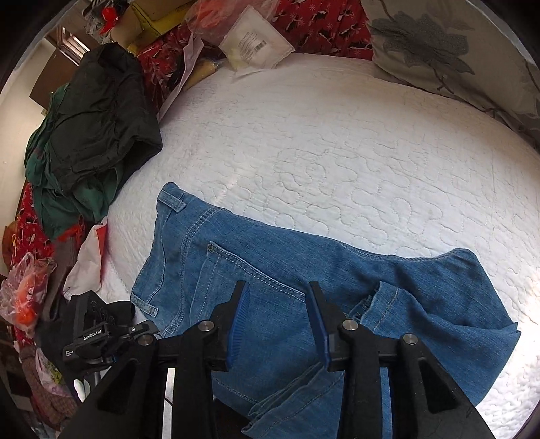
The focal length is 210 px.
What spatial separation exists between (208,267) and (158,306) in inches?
4.21

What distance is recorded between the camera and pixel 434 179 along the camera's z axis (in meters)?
0.16

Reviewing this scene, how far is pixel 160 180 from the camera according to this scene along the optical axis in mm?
323

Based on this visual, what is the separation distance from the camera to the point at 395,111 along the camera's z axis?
7.94 inches

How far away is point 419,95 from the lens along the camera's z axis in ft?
0.64

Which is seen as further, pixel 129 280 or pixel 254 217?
pixel 129 280

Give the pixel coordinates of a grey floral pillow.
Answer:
(439, 44)

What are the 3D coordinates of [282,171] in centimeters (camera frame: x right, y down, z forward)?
(0.9, -6.8, 22.7)

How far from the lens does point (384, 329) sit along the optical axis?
0.379ft

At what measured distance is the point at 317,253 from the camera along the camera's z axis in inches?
6.27

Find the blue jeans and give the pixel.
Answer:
(304,287)

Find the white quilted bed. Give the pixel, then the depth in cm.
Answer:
(338, 152), 21.0 cm

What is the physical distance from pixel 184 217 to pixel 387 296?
19.4 centimetres

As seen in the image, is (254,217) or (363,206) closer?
(363,206)

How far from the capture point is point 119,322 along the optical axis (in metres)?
0.28

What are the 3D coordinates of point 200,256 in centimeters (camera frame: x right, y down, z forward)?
(-6.8, 2.2, 18.3)

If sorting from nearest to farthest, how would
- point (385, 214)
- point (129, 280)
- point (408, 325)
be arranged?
1. point (408, 325)
2. point (385, 214)
3. point (129, 280)

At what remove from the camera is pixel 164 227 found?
0.21 m

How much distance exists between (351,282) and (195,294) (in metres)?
0.14

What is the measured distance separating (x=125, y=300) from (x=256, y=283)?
1.104ft
